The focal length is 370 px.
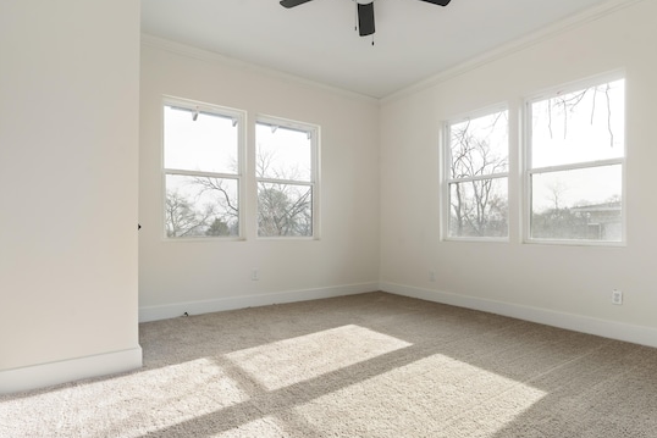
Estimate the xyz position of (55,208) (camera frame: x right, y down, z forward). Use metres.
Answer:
(-1.56, -0.06, 2.20)

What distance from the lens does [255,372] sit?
7.57ft

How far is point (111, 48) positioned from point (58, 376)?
78.2 inches

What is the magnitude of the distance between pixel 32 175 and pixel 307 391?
1.95m

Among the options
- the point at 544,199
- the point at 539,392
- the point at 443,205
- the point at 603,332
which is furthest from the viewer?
the point at 443,205

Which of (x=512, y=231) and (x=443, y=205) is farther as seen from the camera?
(x=443, y=205)

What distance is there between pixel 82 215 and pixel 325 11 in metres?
2.42

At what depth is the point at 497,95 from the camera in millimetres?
3761

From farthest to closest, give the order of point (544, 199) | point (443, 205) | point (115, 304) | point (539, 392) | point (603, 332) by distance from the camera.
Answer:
point (443, 205) > point (544, 199) > point (603, 332) > point (115, 304) > point (539, 392)

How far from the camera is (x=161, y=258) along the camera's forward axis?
12.2ft

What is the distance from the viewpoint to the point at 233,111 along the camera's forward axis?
13.8 feet

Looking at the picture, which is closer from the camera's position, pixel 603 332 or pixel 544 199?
pixel 603 332

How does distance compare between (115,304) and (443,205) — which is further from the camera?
(443,205)

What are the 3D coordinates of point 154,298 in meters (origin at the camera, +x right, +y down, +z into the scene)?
(-1.68, 0.77, 3.66)

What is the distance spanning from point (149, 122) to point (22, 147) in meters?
1.64

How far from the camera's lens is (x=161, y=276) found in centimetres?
370

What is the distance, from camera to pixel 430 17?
10.4 ft

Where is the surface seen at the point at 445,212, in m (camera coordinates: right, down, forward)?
(1.42, -0.07, 4.37)

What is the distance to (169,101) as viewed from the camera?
12.6 ft

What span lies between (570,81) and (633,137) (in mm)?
738

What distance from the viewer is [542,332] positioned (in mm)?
3033

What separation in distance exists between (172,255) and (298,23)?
252 centimetres

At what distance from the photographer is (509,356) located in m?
2.48
